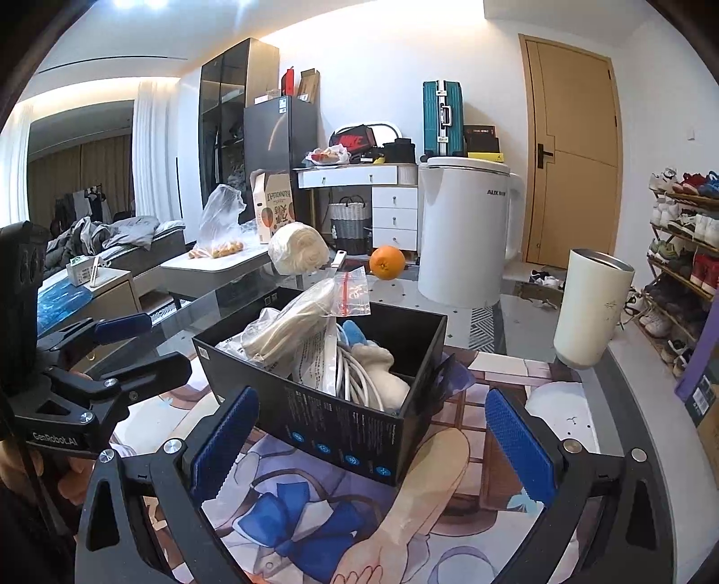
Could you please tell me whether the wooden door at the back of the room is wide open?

No, it's closed.

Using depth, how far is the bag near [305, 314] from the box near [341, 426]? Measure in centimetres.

7.0

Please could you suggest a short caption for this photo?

Robotic grippers beside a filled black box

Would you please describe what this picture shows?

A gripper with blue pads faces an open black box of bagged items and cables on a table with an illustrated mat, alongside an orange and a cream tumbler, in a room with a suitcase, a door and a shoe rack.

